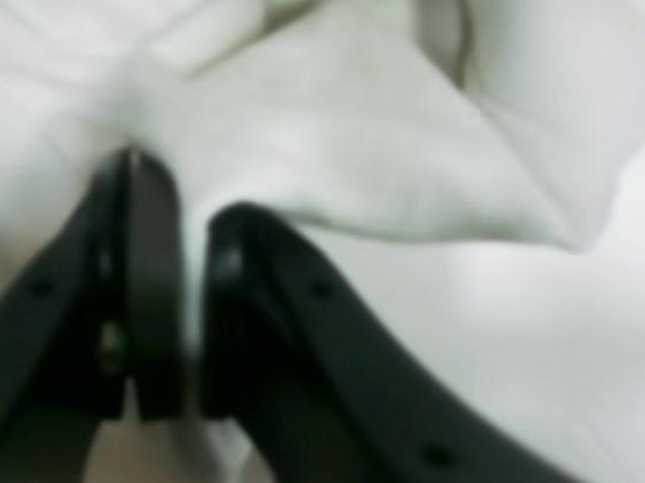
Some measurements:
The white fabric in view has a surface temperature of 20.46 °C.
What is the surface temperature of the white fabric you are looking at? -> 20.46 °C
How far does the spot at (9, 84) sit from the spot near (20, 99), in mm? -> Roughly 4 mm in a straight line.
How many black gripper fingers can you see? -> There are two black gripper fingers.
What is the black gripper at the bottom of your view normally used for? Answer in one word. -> Grasping
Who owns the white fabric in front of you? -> I can't tell from the photo who owns the white fabric.
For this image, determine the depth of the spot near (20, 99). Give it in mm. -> Approximately 123 mm.
